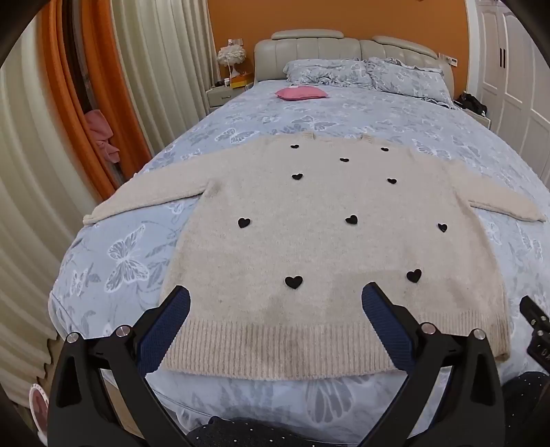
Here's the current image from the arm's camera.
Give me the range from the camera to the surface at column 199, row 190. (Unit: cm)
The surface at column 199, row 190 sits about 39.5 centimetres away.
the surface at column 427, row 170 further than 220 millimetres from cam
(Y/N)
Y.
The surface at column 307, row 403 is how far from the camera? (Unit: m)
Maybe 0.142 metres.
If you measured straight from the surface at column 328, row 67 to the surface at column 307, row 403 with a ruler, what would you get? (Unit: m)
Estimated: 1.696 metres.
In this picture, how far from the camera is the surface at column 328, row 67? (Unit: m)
Around 1.184 metres.
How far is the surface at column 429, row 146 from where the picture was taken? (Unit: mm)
Its depth is about 474 millimetres.
